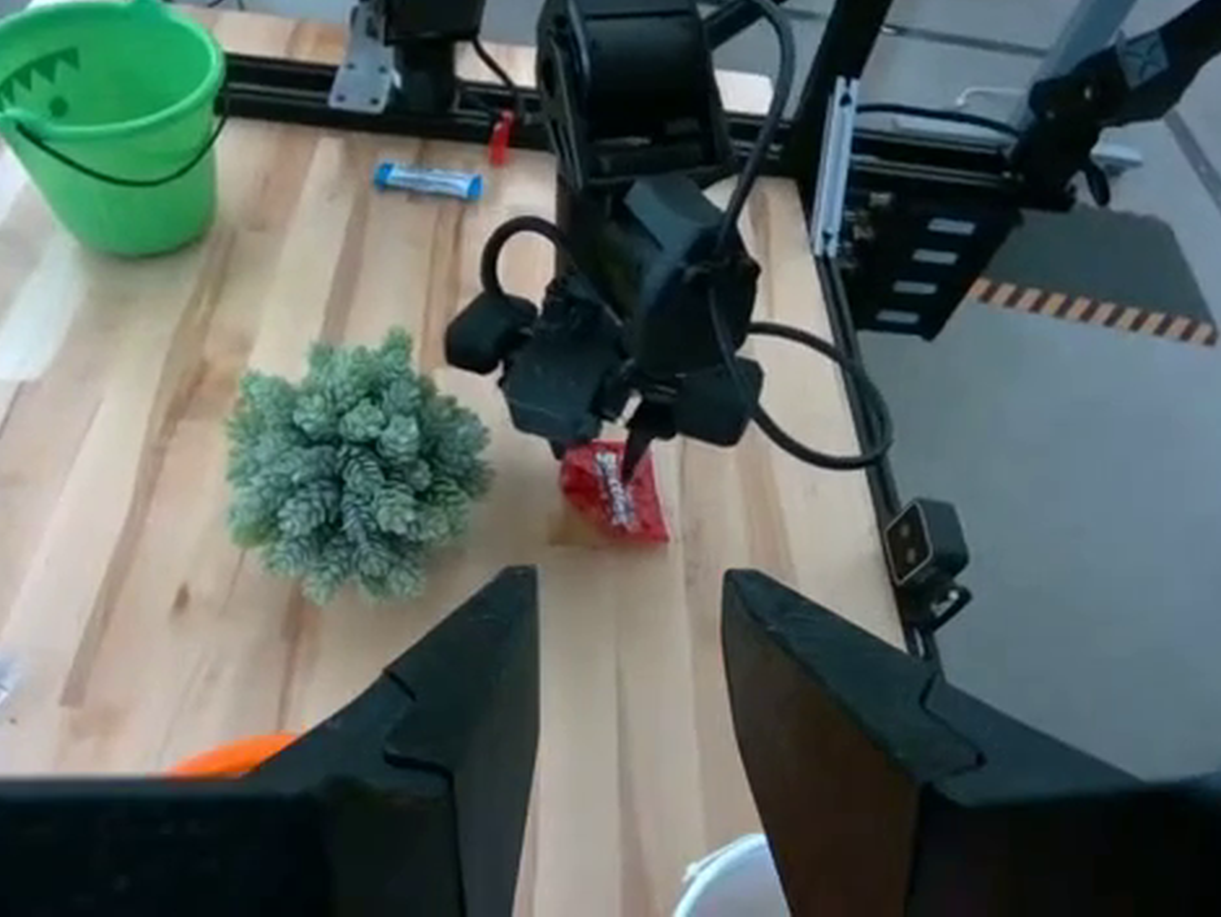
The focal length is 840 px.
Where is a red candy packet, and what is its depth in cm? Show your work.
Pixel: (616, 505)
Edge pixels: (573, 505), (654, 486)
Span in pixels = √((654 - 573)² + (505 - 486)²) = 83 px
True span ≈ 5.6 cm
Distance = focal length · true span / span in pixels = 840 · 5.6 / 83 = 56.7 cm
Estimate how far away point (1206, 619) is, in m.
1.583
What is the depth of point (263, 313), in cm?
63.1
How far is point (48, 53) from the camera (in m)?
0.612
